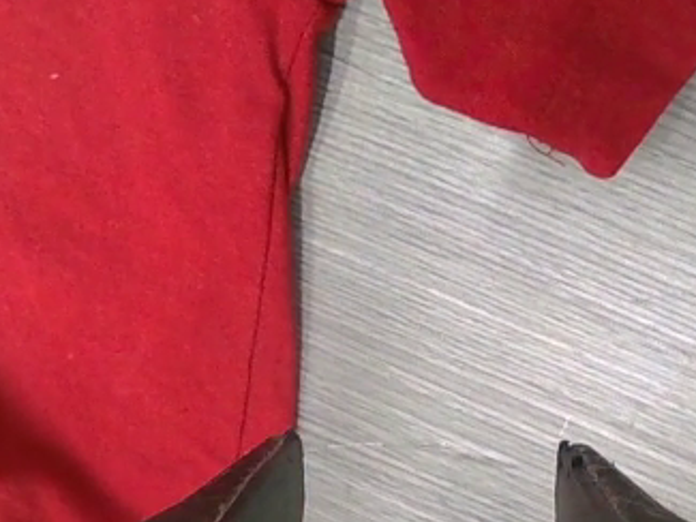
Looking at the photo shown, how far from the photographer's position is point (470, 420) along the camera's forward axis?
249 millimetres

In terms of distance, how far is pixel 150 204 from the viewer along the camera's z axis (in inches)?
10.01

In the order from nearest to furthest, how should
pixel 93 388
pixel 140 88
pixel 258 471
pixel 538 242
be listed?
pixel 258 471
pixel 538 242
pixel 140 88
pixel 93 388

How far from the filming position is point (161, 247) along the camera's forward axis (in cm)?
26.0

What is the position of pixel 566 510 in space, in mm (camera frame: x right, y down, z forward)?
(34, 39, 127)

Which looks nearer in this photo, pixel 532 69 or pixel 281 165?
pixel 532 69

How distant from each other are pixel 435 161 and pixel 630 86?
0.05 metres

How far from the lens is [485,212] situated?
0.22 m

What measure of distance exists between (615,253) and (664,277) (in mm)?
14

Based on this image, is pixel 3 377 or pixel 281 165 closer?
pixel 281 165

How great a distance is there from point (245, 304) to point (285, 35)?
0.08 meters

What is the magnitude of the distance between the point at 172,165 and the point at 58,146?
0.04 meters

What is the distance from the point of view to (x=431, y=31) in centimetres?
19.3

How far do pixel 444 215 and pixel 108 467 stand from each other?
0.18 metres

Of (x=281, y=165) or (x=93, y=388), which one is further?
(x=93, y=388)

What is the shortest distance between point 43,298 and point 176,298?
55 millimetres

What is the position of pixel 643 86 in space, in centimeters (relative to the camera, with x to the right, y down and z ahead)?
(6.4, -3.8, 18.1)

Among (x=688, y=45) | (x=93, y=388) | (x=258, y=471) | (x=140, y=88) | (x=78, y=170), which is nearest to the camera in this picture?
(x=258, y=471)

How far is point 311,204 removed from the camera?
23.6cm

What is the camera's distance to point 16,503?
1.141 feet

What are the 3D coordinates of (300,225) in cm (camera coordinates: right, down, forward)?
(-1.3, -0.9, 24.1)

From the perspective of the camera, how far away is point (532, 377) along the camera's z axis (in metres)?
0.23

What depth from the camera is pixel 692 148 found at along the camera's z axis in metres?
0.19
